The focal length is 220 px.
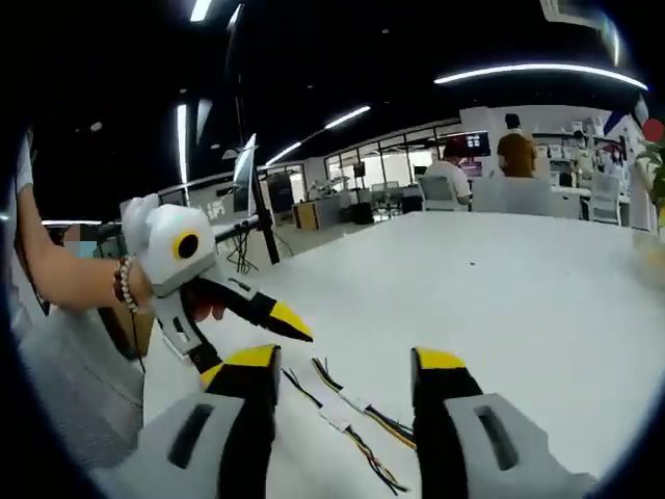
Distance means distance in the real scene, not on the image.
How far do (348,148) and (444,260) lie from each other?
557.7 cm

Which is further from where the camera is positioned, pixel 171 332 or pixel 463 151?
pixel 463 151

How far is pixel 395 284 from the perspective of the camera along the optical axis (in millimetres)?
391

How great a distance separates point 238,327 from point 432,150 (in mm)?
6007

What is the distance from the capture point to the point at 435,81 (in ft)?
8.877

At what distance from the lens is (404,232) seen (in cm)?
74.2

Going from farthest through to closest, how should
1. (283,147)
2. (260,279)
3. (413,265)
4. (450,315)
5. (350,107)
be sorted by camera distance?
(283,147) > (350,107) > (260,279) > (413,265) > (450,315)

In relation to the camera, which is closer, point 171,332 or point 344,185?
point 171,332

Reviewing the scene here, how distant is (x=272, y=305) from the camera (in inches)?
7.18

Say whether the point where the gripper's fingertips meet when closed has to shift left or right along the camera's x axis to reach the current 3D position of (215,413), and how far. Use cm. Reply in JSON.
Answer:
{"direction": "left", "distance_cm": 5.1}

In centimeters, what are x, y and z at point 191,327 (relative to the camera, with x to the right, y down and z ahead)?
(-12.7, 6.4, 14.8)

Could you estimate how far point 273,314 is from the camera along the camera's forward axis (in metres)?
0.178

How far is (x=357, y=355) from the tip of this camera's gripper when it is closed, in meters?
0.126

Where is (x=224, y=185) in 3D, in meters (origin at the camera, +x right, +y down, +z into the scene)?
(-3.096, -1.807, 5.081)

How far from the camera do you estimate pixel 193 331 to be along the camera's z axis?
14.7 cm

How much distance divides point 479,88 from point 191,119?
538.5cm

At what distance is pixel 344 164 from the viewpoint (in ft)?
17.625

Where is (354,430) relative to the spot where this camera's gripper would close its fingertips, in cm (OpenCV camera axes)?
(0.0, 9.4, 1.3)

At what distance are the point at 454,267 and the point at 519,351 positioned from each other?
0.253 meters

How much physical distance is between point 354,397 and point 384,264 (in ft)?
1.132

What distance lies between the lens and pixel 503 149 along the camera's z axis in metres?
1.615

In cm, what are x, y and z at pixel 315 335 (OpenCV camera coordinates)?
(-3.6, 11.3, 28.8)

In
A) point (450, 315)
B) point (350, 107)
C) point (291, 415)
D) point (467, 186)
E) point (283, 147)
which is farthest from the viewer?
point (283, 147)

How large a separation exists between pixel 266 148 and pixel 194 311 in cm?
577.0

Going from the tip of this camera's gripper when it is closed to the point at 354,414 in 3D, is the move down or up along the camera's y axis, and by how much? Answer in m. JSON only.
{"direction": "down", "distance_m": 0.089}

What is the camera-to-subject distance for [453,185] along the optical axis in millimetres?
1847

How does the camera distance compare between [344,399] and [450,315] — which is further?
[450,315]
